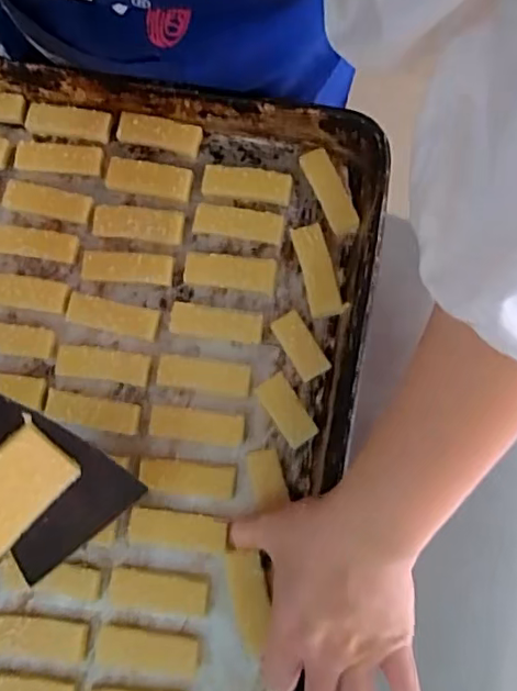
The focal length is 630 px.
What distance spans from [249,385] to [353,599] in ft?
0.551

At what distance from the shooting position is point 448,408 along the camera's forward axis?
337mm

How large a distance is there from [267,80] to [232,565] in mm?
355

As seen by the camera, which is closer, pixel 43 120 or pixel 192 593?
pixel 192 593

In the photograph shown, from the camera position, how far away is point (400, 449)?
1.148 feet

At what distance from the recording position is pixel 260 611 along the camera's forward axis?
1.458ft

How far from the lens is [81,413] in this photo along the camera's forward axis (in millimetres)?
476

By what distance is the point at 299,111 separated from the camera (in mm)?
480

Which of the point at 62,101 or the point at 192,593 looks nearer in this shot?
the point at 192,593

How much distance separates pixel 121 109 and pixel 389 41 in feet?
1.012

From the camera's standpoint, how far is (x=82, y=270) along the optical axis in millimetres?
499

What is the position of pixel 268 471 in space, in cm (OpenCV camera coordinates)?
(0.7, 9.2, 47.1)

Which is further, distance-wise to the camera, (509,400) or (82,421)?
(82,421)

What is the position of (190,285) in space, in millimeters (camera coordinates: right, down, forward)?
(-54, -48, 496)

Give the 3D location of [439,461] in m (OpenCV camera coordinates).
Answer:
(0.094, 0.060, 0.338)

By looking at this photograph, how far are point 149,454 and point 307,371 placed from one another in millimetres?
135

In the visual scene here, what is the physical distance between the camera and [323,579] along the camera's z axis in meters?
0.383

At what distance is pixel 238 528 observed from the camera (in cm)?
44.1

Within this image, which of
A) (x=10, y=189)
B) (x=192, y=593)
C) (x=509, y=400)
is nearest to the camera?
(x=509, y=400)

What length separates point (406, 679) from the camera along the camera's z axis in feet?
1.251

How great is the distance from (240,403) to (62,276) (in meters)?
0.181

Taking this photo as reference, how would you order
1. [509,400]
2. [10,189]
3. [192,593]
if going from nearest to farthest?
[509,400], [192,593], [10,189]

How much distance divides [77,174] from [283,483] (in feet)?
0.986
